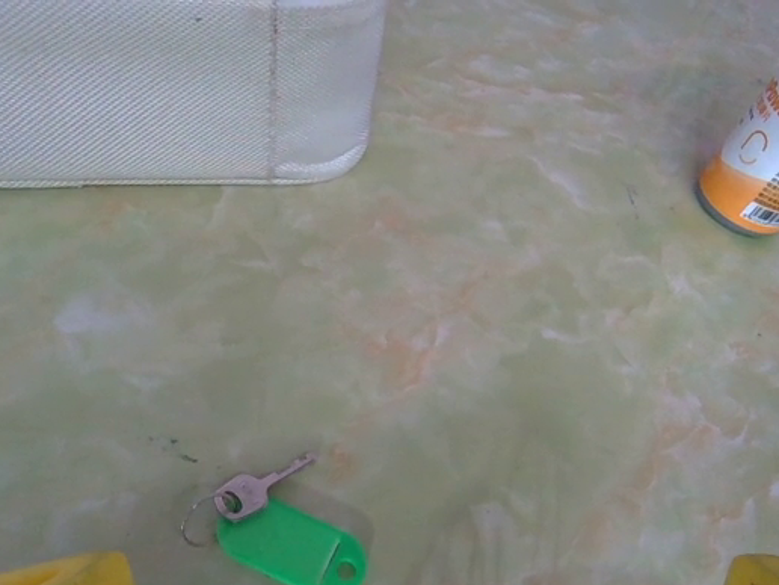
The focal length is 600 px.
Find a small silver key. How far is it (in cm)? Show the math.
Position in the image: (261, 487)
Opposite edges: (218, 509), (312, 457)
Size in the image = √((312 − 218)² + (509 − 457)²) = 107 px
Real size ≈ 3.4 cm
Depth = focal length × real size / size in the image = 600 × 3.4 / 107 = 19.1 cm
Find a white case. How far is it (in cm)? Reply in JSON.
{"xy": [133, 91], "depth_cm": 21.0}
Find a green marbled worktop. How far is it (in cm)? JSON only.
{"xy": [541, 348], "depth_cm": 24.9}
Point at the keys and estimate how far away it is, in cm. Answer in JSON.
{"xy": [281, 522], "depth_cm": 18.8}
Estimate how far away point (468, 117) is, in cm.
32.1
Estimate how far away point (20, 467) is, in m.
0.183
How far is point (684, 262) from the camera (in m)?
0.295
